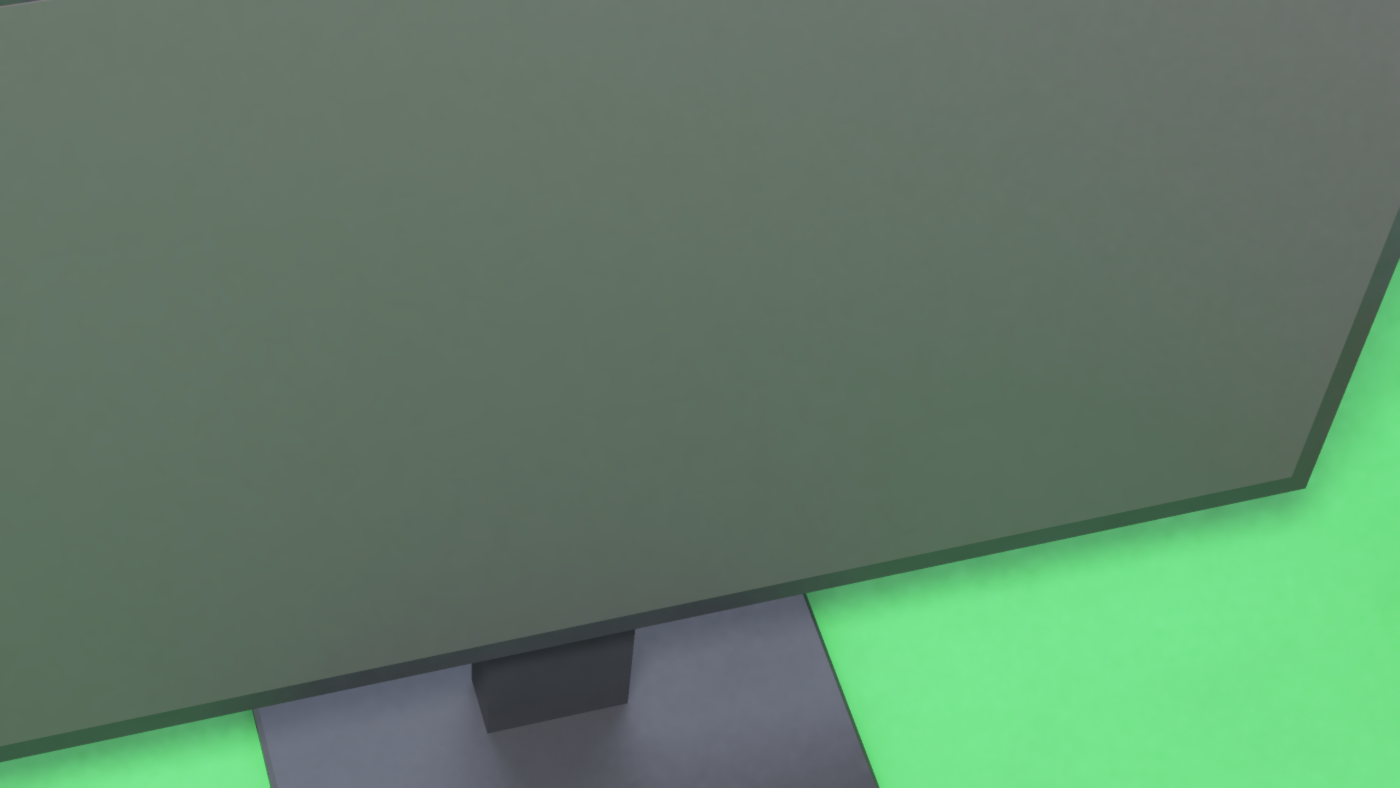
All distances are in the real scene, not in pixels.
measured distance point x=775, y=697 to point x=564, y=540:
0.160 m.
point x=484, y=662 camera range:
1.046 m.
measured distance point x=484, y=662 to point x=767, y=633:
0.123 m.
